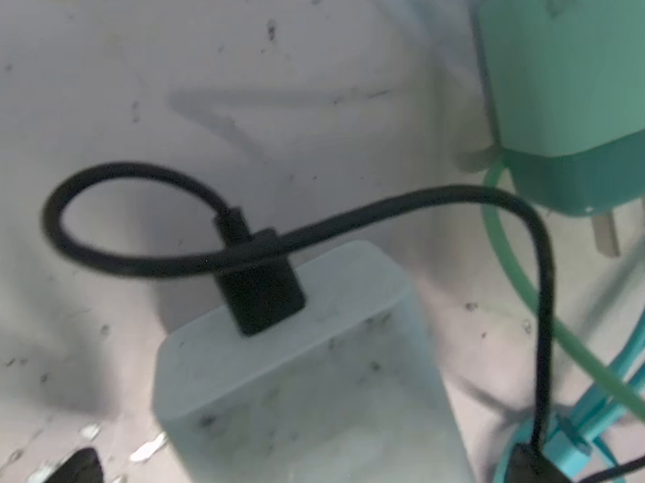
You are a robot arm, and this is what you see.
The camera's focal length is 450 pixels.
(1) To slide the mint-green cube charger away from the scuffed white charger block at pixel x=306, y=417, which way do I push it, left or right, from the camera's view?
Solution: Right.
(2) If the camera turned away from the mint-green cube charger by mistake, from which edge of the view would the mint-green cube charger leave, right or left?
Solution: Right.
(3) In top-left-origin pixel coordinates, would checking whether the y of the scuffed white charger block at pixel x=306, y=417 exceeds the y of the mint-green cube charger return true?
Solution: Yes.
